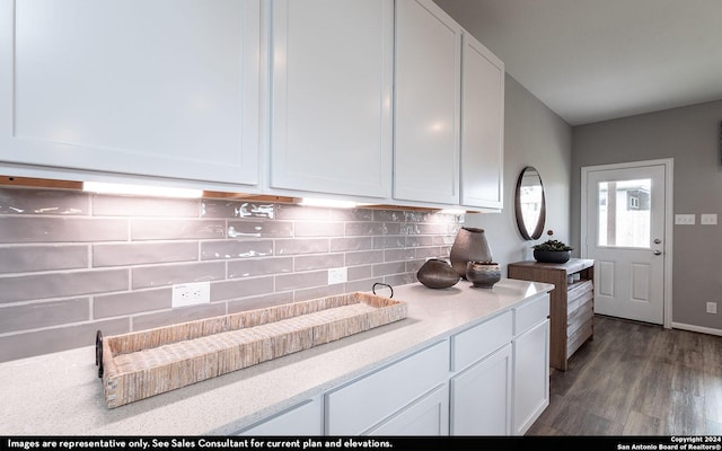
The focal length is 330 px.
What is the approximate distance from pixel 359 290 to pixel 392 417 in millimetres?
759

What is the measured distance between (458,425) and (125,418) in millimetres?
1180

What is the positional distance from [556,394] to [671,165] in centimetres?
333

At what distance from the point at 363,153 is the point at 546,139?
11.3ft

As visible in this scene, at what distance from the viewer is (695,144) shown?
379 cm

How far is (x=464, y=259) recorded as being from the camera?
2109mm

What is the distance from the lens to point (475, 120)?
202 cm

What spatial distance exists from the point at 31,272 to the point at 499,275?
79.9 inches

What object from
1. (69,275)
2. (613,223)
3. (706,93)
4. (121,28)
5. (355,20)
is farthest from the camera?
(613,223)

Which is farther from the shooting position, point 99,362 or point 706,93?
point 706,93

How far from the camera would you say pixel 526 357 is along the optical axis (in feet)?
6.06

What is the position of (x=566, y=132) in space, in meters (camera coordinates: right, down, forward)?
(2.84, -1.28, 4.55)

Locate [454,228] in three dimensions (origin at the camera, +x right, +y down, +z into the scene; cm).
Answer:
(69, 2, 244)

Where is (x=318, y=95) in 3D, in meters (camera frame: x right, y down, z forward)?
(-0.15, -0.47, 1.18)

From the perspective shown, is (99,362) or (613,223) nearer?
(99,362)

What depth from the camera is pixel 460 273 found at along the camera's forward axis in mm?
2119

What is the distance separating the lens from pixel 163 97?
2.77 feet

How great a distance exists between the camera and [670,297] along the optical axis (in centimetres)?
396

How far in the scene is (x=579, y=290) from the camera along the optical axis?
3.08m

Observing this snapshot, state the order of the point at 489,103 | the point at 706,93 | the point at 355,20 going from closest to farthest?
the point at 355,20
the point at 489,103
the point at 706,93

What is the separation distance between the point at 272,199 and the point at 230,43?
52 cm

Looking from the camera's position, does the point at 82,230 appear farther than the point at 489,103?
No

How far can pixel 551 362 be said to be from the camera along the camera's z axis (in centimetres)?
292
